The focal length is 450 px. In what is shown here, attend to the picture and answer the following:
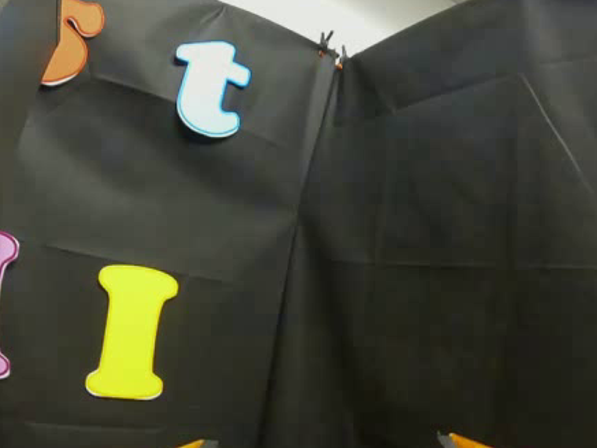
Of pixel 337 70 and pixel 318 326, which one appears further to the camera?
pixel 337 70

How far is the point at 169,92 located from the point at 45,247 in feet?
1.473

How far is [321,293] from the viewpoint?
93.8cm

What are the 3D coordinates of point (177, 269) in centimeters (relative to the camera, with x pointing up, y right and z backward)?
(-10.5, -25.4, -88.8)

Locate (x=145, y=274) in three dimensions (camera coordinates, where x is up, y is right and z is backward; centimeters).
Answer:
(-11.3, -31.0, -84.6)

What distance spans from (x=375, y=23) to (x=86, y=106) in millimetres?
1135

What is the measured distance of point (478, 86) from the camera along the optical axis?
2.412ft

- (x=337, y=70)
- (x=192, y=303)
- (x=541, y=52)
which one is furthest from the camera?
(x=337, y=70)

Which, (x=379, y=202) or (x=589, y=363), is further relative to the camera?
(x=379, y=202)

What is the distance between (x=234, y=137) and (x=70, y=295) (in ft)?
1.741

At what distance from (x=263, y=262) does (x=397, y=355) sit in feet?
1.359

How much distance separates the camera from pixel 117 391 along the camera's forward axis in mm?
783

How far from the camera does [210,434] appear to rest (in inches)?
34.85

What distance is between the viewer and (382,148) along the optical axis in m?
0.912

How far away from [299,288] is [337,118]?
19.31 inches

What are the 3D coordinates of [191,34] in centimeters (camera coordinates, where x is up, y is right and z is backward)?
(51.3, -26.0, -94.0)

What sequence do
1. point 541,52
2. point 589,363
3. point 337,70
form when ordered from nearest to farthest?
point 589,363, point 541,52, point 337,70

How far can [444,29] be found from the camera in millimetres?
845

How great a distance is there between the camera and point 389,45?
99.6 centimetres

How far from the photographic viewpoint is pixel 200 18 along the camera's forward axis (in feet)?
3.160

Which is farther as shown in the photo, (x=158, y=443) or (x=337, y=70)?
(x=337, y=70)

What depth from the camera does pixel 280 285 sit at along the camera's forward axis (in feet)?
3.368

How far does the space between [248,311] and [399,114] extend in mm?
598
